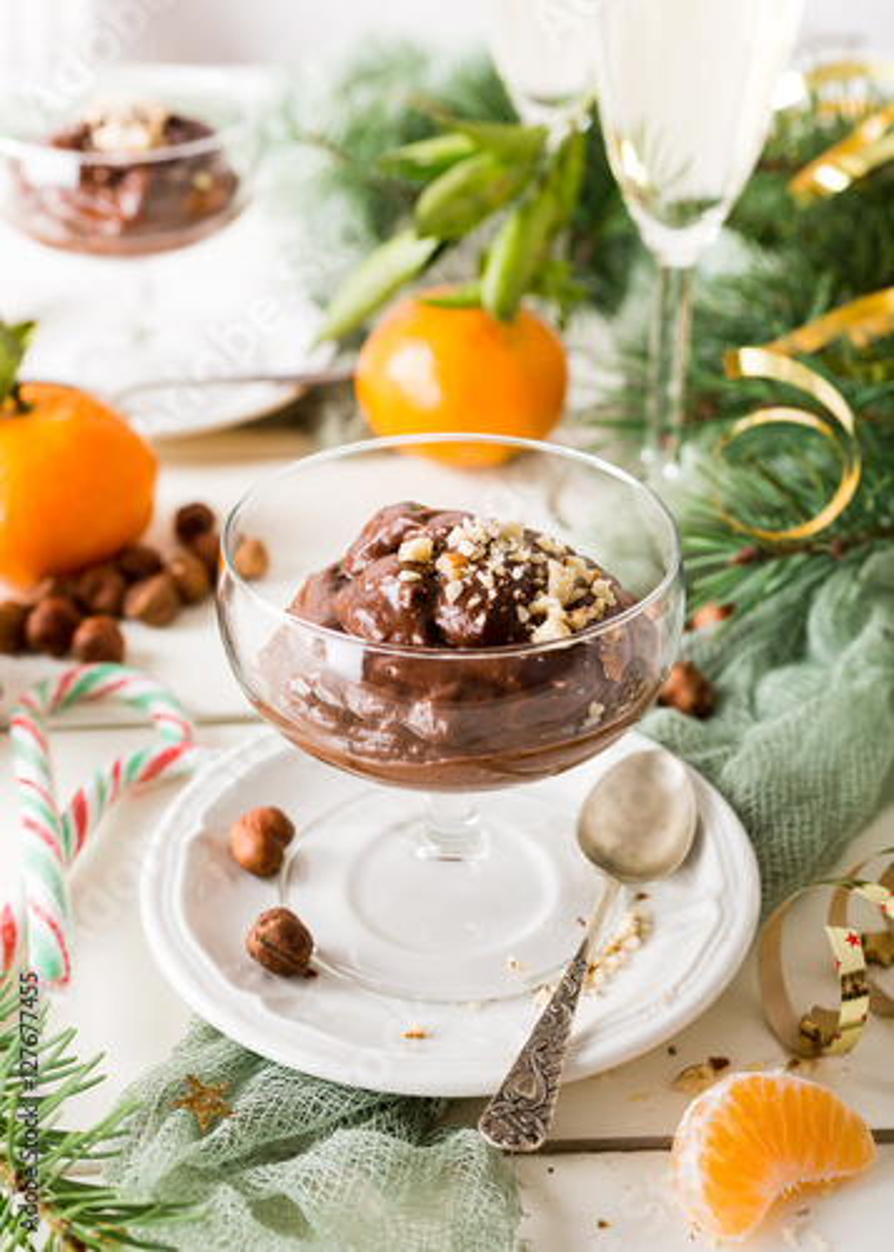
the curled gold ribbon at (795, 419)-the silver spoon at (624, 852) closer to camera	The silver spoon.
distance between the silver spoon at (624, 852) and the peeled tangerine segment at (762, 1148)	105 mm.
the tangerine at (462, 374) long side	68 mm.
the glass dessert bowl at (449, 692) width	99 mm.
